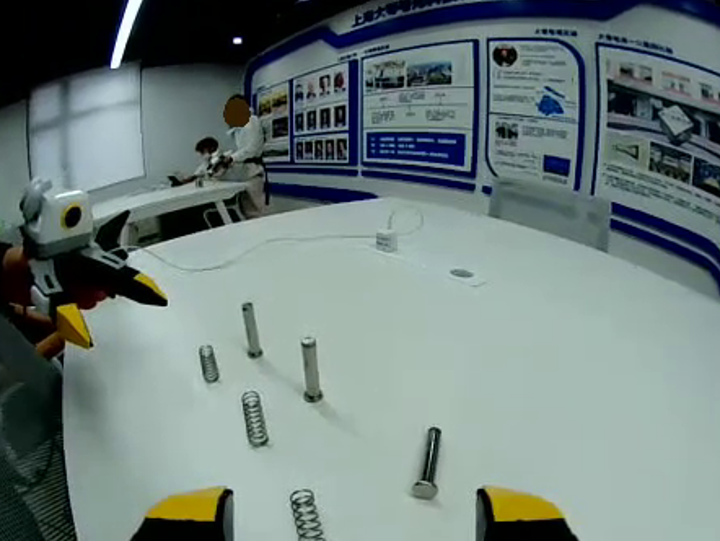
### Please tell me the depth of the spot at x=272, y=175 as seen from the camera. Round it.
About 4.4 m.

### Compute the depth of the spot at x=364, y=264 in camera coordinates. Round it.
About 0.6 m.

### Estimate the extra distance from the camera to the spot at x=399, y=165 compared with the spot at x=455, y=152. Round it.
About 0.4 m.

